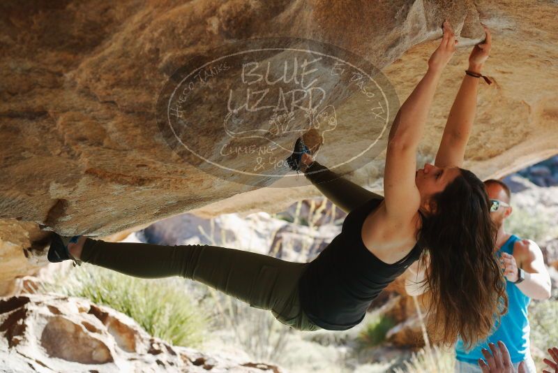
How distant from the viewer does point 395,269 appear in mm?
2166

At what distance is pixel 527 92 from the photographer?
3123mm

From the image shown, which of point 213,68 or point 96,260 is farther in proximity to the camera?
point 96,260

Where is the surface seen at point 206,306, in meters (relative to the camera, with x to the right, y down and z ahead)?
(-0.85, 1.40, 6.68)

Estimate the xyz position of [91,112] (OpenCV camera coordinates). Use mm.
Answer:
(-555, -220, 1687)

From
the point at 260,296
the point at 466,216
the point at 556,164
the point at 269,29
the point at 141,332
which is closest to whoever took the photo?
the point at 269,29

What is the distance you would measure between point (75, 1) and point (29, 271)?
3063 mm

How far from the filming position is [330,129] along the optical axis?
295 cm

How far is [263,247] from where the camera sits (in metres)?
8.29

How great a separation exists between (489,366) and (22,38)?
180 cm

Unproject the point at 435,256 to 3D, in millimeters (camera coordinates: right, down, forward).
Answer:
(567, 251, 2062)

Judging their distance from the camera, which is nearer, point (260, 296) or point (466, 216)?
point (466, 216)

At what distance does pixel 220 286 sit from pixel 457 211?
103cm

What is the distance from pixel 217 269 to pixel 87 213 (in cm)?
59

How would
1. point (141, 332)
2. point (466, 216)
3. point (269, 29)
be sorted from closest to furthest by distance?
point (269, 29), point (466, 216), point (141, 332)

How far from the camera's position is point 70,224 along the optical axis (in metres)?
2.38

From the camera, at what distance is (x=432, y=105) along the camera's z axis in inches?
128

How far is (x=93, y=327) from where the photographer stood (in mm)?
3318

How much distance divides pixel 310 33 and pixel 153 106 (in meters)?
0.53

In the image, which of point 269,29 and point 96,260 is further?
point 96,260

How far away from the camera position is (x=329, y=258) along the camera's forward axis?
7.50ft

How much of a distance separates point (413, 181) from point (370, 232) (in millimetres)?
296

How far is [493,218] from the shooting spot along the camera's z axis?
2686mm
